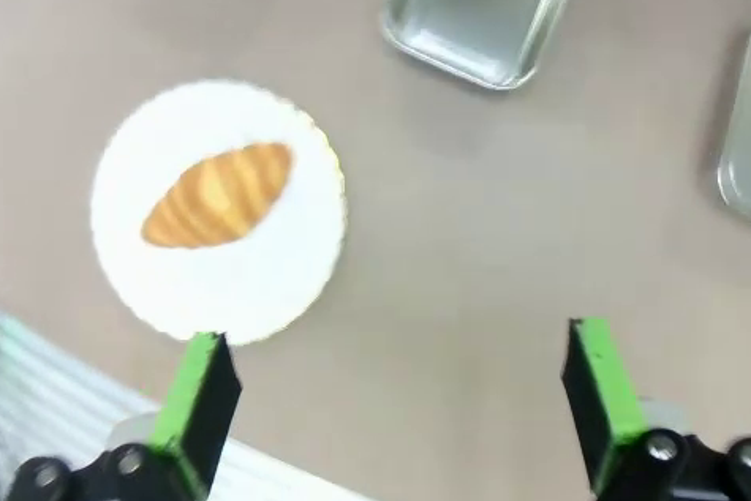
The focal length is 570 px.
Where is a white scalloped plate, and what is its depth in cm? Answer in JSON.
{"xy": [244, 288], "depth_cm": 46.2}
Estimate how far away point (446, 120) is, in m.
0.464
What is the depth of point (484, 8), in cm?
46.1
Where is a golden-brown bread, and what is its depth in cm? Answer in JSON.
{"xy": [222, 196], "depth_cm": 42.4}
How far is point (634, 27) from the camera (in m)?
0.458
